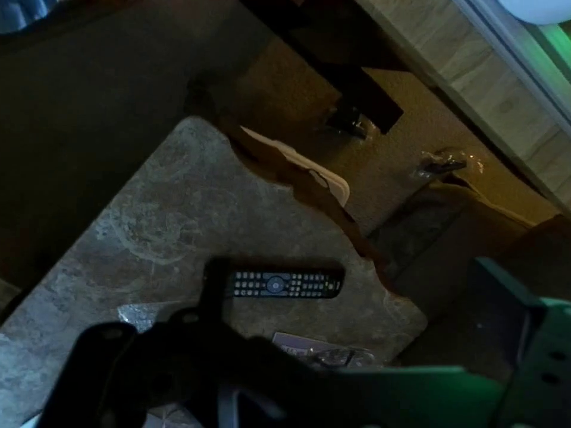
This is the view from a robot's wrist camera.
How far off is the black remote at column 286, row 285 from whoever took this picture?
about 25.7 inches
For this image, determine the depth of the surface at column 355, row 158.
about 47.7 inches
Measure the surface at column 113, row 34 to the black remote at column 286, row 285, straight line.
about 30.5 inches
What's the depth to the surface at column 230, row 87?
about 43.4 inches
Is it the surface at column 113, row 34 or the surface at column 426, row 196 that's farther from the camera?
the surface at column 426, row 196
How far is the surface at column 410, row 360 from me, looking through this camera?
about 29.8 inches
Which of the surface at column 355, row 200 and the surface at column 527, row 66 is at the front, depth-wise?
the surface at column 527, row 66
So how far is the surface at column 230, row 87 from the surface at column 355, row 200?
about 18.4 inches
